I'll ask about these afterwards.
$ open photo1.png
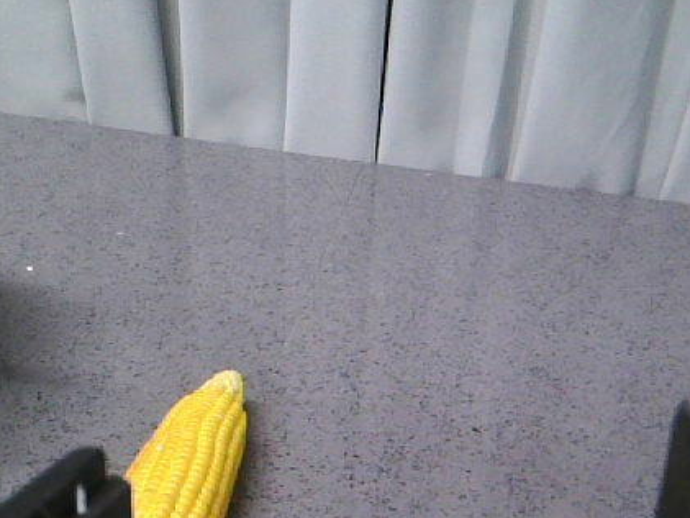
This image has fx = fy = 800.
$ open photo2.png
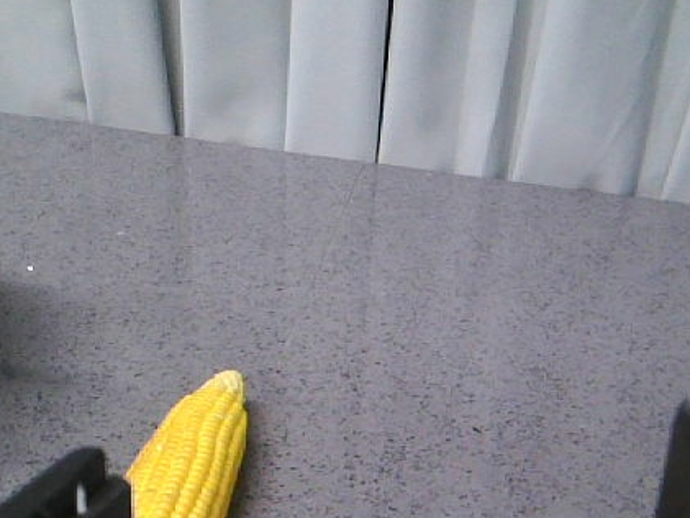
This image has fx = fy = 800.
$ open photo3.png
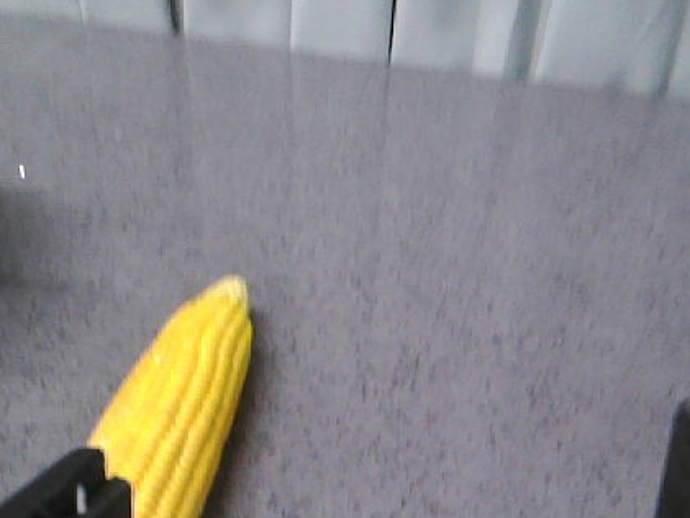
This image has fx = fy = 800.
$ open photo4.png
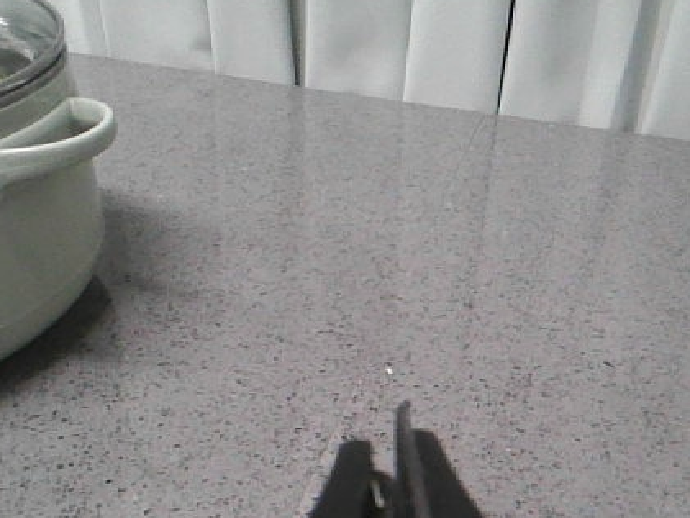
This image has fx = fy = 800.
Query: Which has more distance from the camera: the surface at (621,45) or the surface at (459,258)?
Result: surface at (621,45)
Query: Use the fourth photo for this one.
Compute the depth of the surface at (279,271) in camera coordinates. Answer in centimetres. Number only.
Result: 49.9
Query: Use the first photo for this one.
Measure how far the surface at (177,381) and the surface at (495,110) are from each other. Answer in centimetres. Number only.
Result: 40.2
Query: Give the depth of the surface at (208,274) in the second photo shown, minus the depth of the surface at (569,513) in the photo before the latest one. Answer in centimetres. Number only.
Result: 23.9
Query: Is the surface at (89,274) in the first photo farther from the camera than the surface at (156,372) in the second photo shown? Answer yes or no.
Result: Yes.
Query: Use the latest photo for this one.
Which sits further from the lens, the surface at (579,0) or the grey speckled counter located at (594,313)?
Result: surface at (579,0)
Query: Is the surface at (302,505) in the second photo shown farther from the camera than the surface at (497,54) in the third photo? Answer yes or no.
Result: No.
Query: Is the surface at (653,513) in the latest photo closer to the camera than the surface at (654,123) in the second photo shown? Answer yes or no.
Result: Yes.
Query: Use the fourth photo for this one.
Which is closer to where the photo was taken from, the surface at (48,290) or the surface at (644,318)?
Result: surface at (48,290)
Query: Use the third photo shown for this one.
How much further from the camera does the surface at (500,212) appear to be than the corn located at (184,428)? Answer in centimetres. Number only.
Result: 21.8
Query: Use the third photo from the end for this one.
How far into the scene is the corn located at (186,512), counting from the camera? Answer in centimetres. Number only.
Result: 33.5
